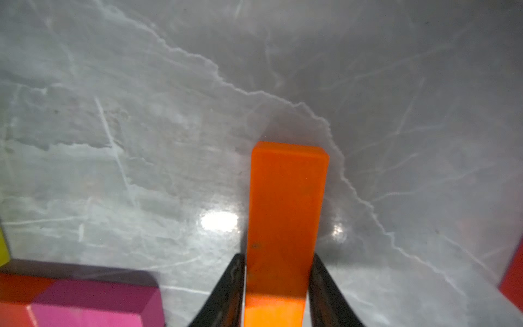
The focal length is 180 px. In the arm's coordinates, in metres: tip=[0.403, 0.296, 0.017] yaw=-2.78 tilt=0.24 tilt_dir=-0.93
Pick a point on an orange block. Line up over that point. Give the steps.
Orange block: pixel (285, 203)
Where the gripper would land: (268, 264)
Gap right in the image ≈ 0.007 m
Gap up in the image ≈ 0.039 m
Image right, in the arm's axes = (cos(yaw), sin(yaw)) = (cos(-2.78), sin(-2.78)) = (-0.935, -0.354)
Image up, in the arm's axes = (-sin(yaw), cos(yaw)) = (0.354, -0.935)
Move = gap right × image right + gap up × image up = 0.007 × (-0.935, -0.354) + 0.039 × (0.354, -0.935) = (0.007, -0.039) m
Target = tip + move = (0.403, 0.296) + (0.007, -0.039) = (0.410, 0.257) m
Length of the move = √(0.007² + (-0.039)²) = 0.040 m
Lined up already (within 0.02 m)? 0.040 ≥ 0.02, so no
